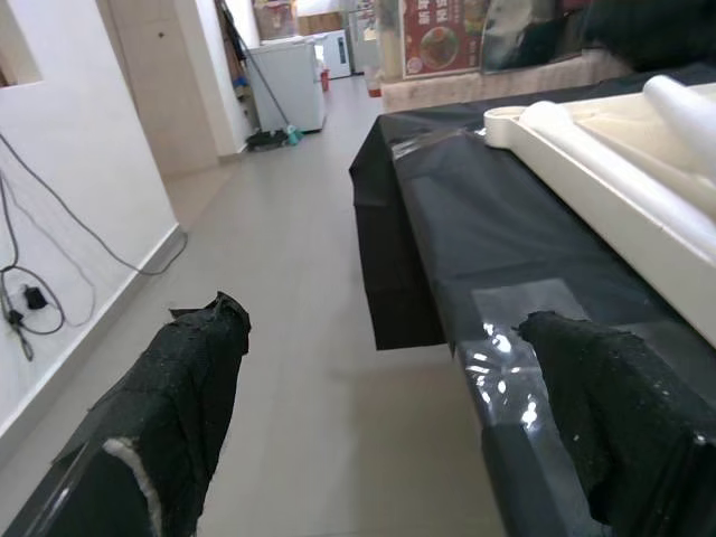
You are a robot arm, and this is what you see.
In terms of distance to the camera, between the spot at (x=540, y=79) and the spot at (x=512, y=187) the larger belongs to the spot at (x=540, y=79).
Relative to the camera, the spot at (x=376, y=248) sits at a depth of 0.846 m.
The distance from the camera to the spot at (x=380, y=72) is 1.098 m.
